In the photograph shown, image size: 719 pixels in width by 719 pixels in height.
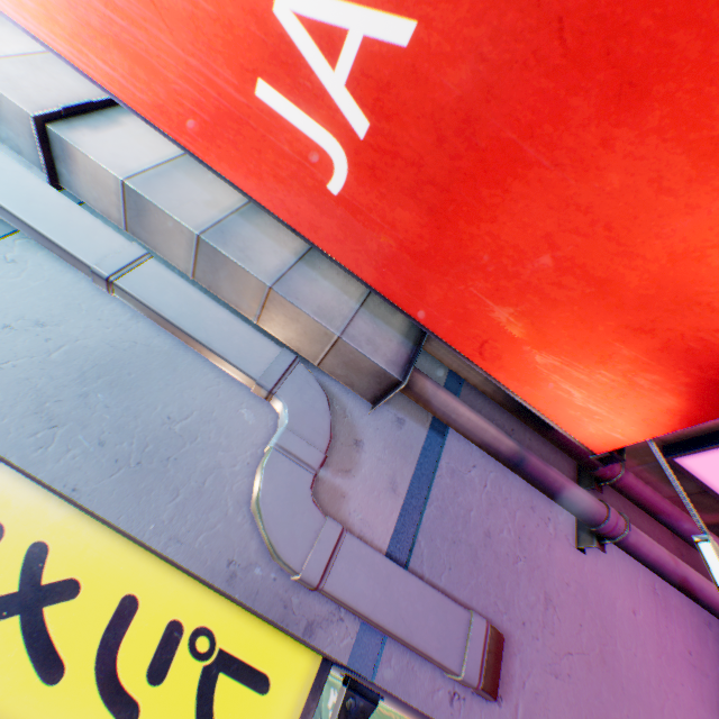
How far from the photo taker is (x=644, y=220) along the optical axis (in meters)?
1.41

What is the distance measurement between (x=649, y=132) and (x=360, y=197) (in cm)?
115

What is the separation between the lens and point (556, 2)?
1.12 metres

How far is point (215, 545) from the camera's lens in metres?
1.79

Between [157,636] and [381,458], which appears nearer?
[157,636]

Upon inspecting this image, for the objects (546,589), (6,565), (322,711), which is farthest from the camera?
(322,711)

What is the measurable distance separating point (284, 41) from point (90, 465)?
2082 millimetres

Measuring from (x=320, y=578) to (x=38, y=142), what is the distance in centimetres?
282

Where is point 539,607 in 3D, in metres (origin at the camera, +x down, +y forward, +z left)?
(1.67, 2.43, -1.22)

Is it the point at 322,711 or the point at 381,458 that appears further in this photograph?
the point at 322,711

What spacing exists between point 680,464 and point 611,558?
957 millimetres

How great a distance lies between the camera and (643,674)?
253 cm

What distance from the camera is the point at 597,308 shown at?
67.3 inches

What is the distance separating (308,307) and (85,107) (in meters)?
1.75

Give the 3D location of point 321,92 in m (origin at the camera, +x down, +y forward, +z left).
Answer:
(-1.16, 1.56, 0.16)

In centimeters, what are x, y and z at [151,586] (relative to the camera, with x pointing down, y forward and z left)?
(119, 188, 109)

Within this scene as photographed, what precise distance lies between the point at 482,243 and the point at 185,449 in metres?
1.86

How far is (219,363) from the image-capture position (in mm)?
2160

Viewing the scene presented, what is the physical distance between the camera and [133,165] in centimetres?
212

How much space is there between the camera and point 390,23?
1315mm

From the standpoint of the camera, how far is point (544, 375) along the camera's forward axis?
82.4 inches

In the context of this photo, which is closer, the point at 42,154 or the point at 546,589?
the point at 42,154

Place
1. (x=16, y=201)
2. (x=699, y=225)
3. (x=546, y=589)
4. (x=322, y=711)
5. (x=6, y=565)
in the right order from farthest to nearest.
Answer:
(x=322, y=711), (x=546, y=589), (x=16, y=201), (x=6, y=565), (x=699, y=225)
